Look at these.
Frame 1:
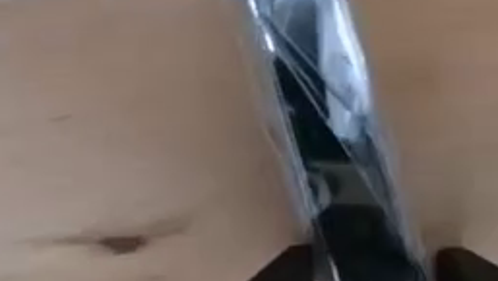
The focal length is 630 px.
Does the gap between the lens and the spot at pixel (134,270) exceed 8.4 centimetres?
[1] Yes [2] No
[1] Yes

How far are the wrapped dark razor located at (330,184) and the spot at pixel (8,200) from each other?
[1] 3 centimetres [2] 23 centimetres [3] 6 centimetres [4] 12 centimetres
[3] 6 centimetres

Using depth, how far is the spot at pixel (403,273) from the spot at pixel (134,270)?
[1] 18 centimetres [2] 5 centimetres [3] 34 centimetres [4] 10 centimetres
[2] 5 centimetres

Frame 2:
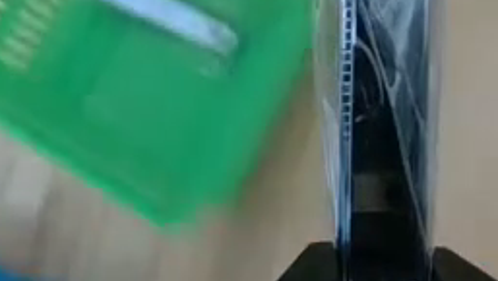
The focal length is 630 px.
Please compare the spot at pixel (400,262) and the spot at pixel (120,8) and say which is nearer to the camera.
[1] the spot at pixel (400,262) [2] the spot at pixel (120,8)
[1] the spot at pixel (400,262)

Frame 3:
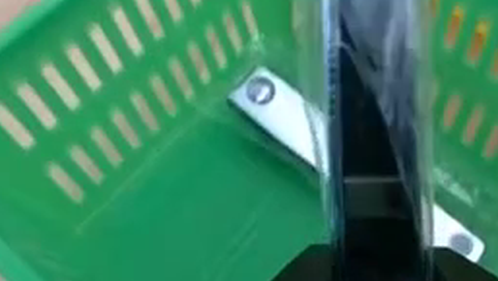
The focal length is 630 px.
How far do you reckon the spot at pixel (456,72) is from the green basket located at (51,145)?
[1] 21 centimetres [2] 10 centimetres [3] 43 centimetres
[2] 10 centimetres

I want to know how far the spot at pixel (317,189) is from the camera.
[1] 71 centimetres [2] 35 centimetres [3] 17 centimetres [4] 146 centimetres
[3] 17 centimetres

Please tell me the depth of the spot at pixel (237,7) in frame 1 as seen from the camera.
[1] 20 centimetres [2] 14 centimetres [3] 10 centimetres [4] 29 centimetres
[3] 10 centimetres

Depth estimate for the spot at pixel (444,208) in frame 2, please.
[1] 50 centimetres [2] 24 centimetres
[2] 24 centimetres

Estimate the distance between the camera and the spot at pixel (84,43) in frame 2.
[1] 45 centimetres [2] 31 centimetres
[2] 31 centimetres

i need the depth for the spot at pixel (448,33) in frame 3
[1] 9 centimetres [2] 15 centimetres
[2] 15 centimetres

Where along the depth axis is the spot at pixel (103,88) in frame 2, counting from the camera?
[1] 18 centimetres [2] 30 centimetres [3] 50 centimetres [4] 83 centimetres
[2] 30 centimetres

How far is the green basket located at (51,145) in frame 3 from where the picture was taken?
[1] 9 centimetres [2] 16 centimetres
[2] 16 centimetres

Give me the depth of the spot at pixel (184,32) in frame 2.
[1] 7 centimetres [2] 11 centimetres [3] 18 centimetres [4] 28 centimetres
[4] 28 centimetres

